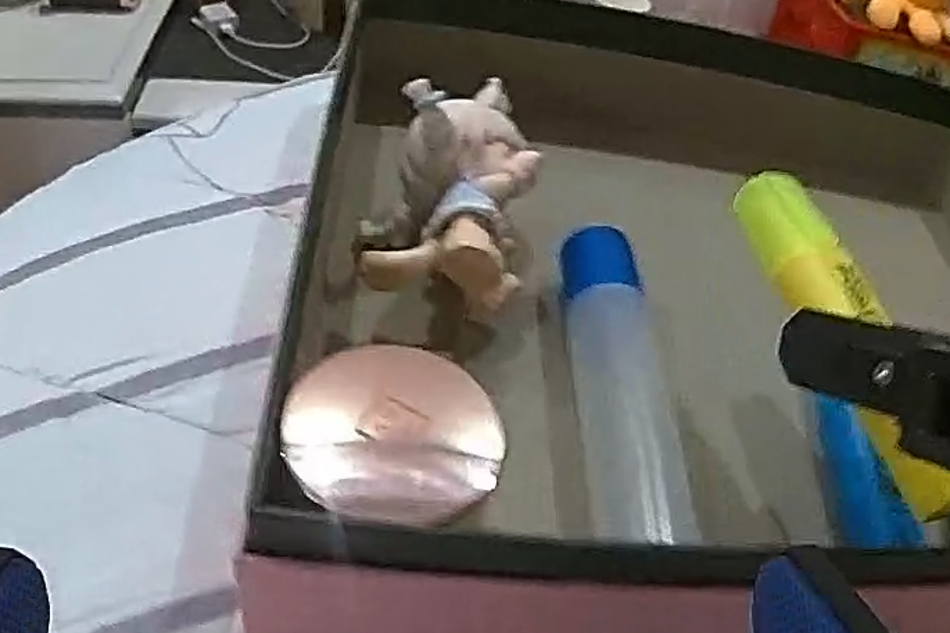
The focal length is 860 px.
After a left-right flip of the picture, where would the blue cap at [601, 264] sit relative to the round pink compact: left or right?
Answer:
Left.
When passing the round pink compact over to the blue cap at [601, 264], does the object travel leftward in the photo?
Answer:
No.
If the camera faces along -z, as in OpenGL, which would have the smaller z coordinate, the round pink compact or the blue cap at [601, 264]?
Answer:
The blue cap.
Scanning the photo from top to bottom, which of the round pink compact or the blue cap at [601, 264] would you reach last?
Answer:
The round pink compact.
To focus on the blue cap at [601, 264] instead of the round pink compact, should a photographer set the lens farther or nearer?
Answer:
Farther.
